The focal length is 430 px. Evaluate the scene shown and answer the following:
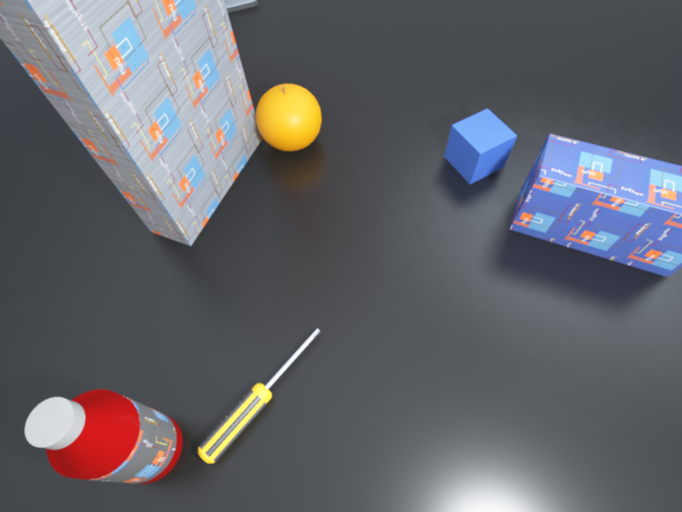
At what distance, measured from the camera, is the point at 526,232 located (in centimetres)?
49.5

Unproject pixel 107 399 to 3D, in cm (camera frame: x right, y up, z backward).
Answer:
(-16.9, -10.4, -31.2)

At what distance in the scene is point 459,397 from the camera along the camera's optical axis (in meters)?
0.412

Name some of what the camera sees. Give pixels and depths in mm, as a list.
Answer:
- screwdriver [242, 415]: 392 mm
- box [604, 204]: 417 mm
- bottle [105, 438]: 295 mm
- block [479, 145]: 498 mm

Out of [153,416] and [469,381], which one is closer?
[153,416]

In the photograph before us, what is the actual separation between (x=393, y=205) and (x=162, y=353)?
1.015ft

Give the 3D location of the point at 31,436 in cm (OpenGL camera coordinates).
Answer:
(-19.3, -11.2, -26.7)

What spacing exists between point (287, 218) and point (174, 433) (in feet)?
0.858

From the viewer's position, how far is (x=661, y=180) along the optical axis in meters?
0.411

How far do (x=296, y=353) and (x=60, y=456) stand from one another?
204 millimetres

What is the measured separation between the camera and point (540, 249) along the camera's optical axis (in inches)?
19.22

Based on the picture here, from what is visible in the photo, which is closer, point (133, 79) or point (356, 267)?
point (133, 79)

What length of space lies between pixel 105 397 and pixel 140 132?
221 mm

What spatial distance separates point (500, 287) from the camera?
46.7cm

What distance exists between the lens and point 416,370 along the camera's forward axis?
1.398ft

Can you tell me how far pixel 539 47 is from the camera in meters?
0.665

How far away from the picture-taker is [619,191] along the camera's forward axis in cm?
40.7

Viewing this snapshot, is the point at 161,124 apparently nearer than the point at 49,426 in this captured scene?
No
